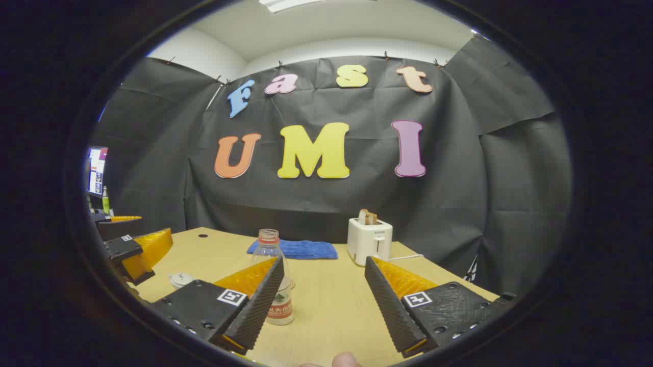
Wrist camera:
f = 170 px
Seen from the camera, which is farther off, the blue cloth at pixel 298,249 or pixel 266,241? blue cloth at pixel 298,249
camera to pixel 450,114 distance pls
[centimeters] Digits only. 61.9
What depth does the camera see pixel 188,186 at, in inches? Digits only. 32.4
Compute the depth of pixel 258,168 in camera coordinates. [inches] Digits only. 31.5
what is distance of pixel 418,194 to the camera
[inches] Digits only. 27.5
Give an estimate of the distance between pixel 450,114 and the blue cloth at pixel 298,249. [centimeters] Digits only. 111.2
